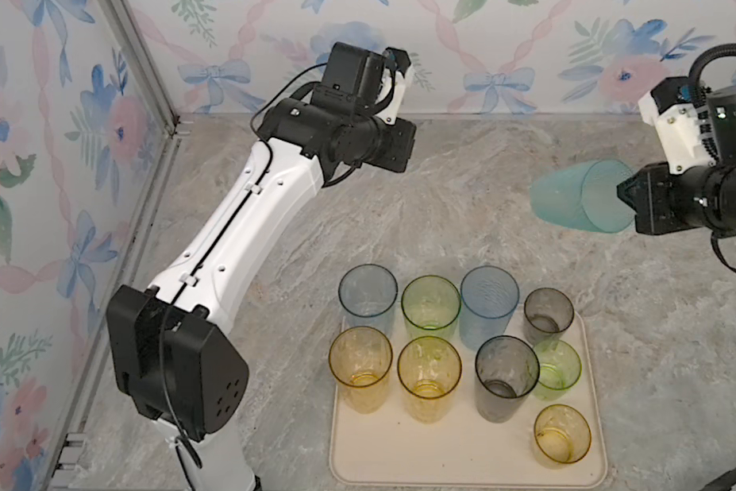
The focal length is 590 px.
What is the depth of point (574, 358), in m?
0.841
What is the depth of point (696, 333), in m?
0.945
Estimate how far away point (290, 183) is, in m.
0.540
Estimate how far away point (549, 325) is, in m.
0.944
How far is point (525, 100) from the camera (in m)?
1.267
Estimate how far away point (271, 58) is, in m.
1.176
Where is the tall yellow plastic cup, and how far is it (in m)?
(421, 368), 0.823 m
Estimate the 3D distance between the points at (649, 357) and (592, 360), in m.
0.094
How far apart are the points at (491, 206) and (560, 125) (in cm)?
27.2
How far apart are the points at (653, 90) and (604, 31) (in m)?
0.593
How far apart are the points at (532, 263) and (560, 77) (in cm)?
41.4
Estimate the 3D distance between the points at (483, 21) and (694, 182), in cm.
65.9
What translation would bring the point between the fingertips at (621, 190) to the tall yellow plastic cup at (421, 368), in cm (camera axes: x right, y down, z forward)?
-22.6, 24.9, 15.1
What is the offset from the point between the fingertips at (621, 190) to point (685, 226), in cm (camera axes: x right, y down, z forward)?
3.1, 3.4, -9.3
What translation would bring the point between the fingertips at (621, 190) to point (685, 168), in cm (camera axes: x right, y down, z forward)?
2.8, -2.3, -9.9
